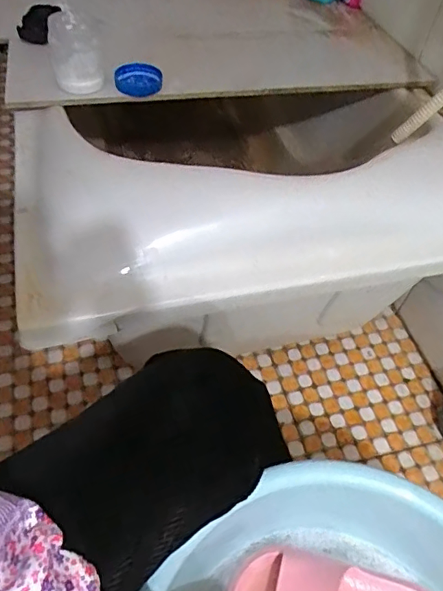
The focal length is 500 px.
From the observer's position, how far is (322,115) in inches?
42.03

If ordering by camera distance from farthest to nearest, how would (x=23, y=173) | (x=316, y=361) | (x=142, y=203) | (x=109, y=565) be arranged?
(x=316, y=361), (x=23, y=173), (x=142, y=203), (x=109, y=565)

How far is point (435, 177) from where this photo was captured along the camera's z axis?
0.604 m

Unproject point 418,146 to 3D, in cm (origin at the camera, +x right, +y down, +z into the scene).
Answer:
(24.8, -18.8, 62.4)

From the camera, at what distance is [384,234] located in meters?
0.581

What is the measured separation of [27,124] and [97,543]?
1.845 ft

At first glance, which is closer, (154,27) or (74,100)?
(74,100)

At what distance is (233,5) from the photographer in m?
0.945

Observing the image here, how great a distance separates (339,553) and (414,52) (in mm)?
794

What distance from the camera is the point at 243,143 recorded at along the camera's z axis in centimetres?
122.6

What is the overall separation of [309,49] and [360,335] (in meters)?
0.580

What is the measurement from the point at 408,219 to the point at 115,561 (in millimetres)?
459

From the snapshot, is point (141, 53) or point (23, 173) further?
point (141, 53)

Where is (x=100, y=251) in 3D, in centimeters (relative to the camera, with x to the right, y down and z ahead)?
(-13.5, -5.0, 55.6)

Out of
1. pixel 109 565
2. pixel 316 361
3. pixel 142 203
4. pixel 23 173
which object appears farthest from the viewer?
pixel 316 361

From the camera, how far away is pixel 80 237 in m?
0.560

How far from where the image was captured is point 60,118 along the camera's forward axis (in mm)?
671

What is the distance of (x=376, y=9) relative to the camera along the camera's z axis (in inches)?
35.87

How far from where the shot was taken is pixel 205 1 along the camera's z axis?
2.981ft

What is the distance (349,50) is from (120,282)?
2.219 feet

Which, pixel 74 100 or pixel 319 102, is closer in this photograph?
pixel 74 100

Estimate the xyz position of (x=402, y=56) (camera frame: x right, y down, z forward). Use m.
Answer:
(0.321, -0.424, 0.871)

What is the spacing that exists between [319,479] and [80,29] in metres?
0.674
